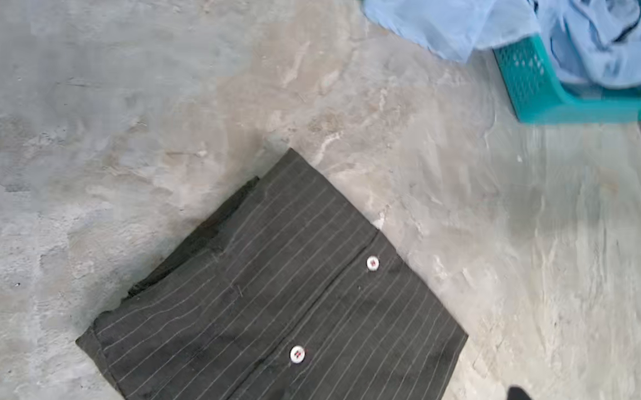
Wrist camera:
Q1. In this picture, how far from the camera is the surface at (622,254) (centimetres)?
A1. I'd say 46.6 cm.

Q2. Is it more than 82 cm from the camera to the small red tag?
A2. This image doesn't seem to have a small red tag in it.

Q3. Where in the image do you see the teal basket, and how far from the camera (in centimetres)?
A3. (536,77), 45.2 cm

Q4. Along the optical axis, what's the offset from the surface at (164,290) to the surface at (3,117) (centimetres)?
A4. 6.3 cm, approximately.

